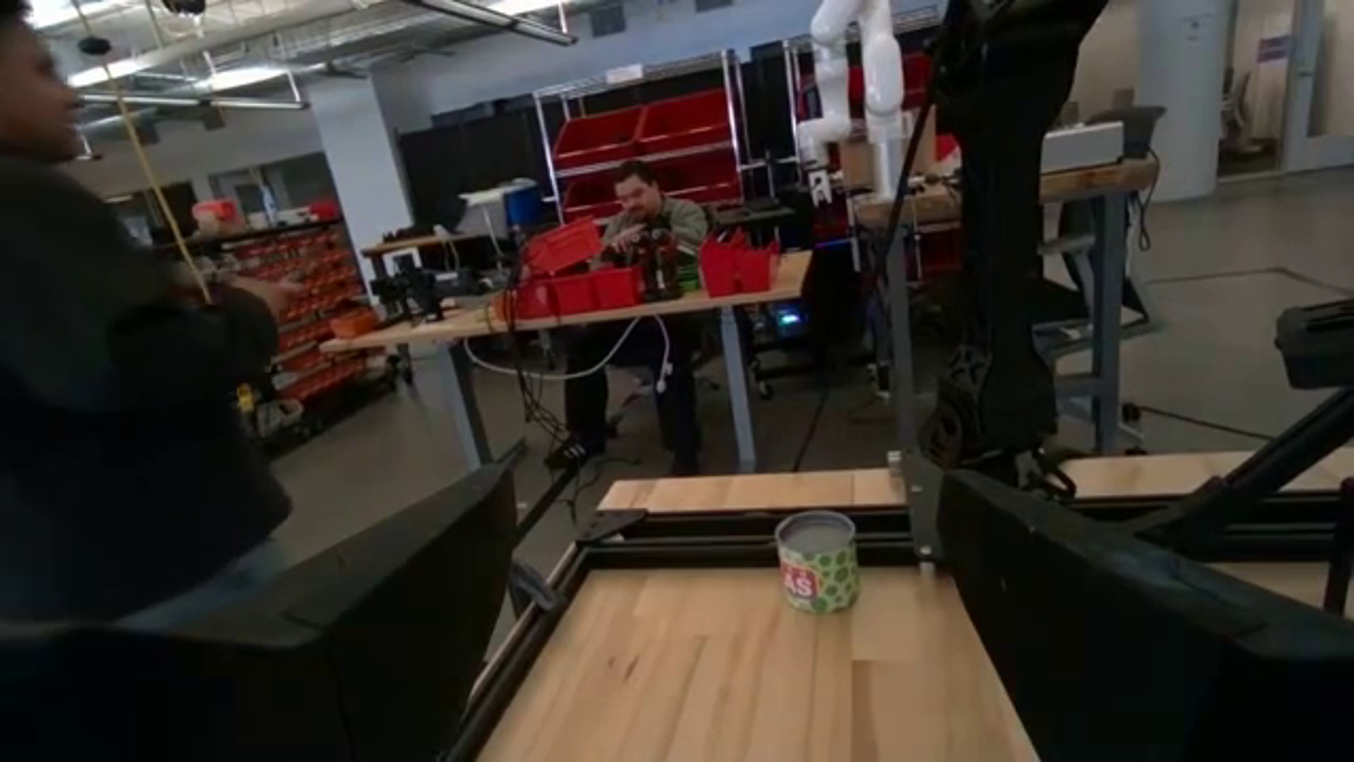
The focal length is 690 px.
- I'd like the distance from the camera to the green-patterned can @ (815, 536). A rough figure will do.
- ~22in
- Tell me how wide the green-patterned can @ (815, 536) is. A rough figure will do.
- ~2in
